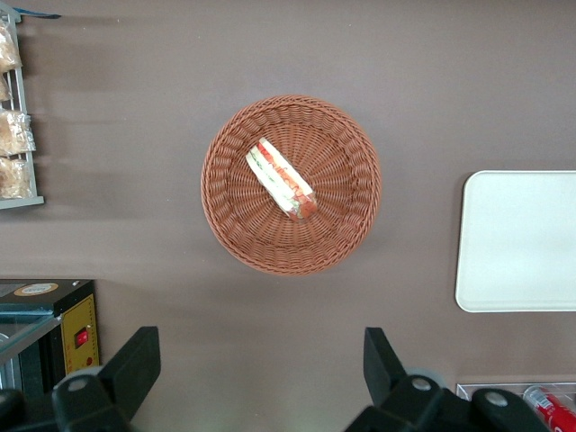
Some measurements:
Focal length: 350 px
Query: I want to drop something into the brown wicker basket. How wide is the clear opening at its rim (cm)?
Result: 27.4
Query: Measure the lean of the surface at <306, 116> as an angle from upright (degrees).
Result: 32
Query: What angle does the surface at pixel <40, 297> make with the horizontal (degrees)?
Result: 87
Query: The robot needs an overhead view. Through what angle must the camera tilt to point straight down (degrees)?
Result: 8
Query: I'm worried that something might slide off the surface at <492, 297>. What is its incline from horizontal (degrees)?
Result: 1
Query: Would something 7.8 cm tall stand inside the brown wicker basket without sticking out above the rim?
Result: No
